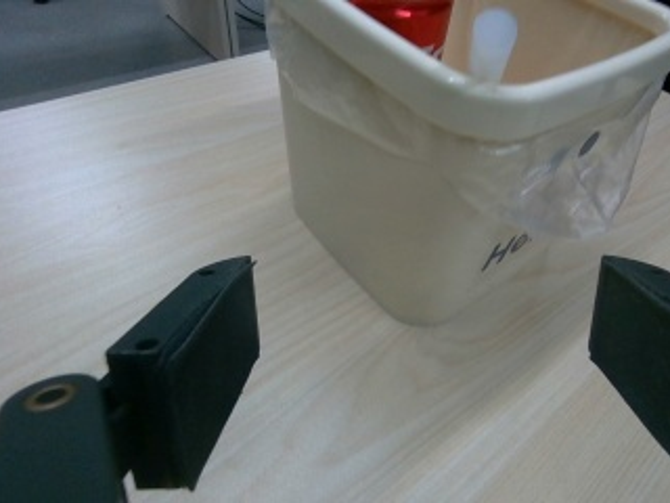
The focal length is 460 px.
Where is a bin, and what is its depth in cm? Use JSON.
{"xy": [455, 168], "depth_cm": 16.6}
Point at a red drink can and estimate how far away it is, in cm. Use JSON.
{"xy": [419, 30], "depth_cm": 18.8}
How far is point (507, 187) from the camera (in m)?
0.174
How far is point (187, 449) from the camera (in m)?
0.068
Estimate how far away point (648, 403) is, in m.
0.079
